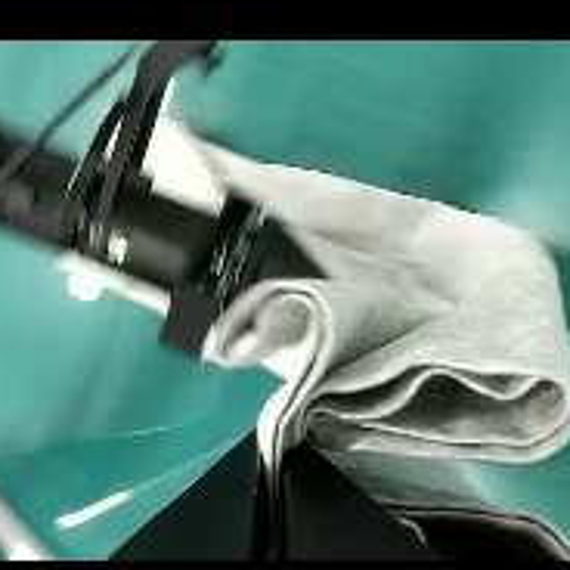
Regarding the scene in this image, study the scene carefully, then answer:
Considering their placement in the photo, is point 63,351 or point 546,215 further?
point 63,351

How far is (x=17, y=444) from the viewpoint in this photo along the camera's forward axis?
0.664 meters

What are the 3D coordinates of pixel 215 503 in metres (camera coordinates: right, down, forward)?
(-0.012, 0.038, 0.122)

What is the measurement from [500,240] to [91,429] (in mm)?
380

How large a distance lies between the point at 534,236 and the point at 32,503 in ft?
1.646

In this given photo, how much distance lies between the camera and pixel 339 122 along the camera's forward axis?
0.489m

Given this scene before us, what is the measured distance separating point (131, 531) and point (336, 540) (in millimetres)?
508

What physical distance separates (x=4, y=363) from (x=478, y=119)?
1.617ft

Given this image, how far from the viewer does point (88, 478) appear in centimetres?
60.7

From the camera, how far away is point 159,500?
0.560m

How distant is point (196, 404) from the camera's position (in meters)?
0.544

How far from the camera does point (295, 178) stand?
49.3 centimetres

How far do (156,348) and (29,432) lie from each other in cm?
18.5

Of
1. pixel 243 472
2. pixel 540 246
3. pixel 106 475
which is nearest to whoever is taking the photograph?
pixel 243 472

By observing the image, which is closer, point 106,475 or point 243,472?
point 243,472

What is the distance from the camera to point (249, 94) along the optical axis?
0.531 m

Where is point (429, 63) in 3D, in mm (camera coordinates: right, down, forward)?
(88, -136, 459)

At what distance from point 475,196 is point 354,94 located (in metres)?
0.111

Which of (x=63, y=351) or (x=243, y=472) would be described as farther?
(x=63, y=351)

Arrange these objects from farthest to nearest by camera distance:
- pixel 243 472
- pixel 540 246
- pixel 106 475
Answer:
pixel 106 475
pixel 540 246
pixel 243 472

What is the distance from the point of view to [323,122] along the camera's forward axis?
1.628 ft

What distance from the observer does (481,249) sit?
422 millimetres

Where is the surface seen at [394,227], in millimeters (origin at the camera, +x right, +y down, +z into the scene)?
(69, -36, 456)
